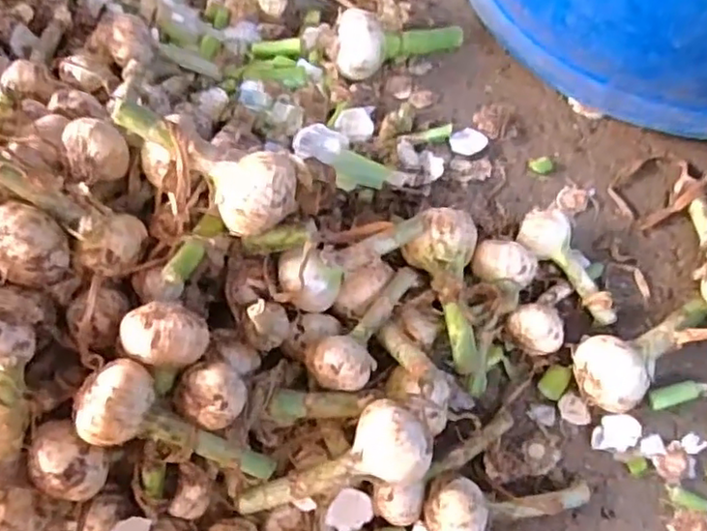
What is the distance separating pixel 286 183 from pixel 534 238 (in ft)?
0.76

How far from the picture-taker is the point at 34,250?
0.42m

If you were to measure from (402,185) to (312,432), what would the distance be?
0.26 meters

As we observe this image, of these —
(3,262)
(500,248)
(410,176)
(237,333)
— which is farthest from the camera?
(410,176)

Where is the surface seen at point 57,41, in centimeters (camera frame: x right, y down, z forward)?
(-29.8, -22.4, 66.8)

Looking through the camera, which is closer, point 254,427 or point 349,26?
point 254,427

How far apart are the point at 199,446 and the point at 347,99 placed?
39.2cm

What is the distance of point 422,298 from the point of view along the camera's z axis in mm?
531

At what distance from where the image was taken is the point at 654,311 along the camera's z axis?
0.57m

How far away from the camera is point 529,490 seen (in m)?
0.50

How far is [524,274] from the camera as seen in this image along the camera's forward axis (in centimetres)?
54.1

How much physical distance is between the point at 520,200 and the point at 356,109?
184 mm

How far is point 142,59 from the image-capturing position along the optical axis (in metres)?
0.62

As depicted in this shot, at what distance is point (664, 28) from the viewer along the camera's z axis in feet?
1.82

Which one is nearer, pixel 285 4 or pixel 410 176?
pixel 410 176

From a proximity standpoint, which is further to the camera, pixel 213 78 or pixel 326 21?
pixel 326 21

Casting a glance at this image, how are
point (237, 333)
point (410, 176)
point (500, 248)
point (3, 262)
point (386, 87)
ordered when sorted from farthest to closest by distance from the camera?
point (386, 87)
point (410, 176)
point (500, 248)
point (237, 333)
point (3, 262)

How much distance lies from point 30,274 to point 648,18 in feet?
1.71

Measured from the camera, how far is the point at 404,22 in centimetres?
69.3

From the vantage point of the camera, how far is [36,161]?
1.525 ft

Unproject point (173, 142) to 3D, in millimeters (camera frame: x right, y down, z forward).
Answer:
(-122, -82, 444)

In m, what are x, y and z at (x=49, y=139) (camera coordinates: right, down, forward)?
(-0.216, -0.089, 0.468)

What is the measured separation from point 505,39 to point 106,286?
494mm
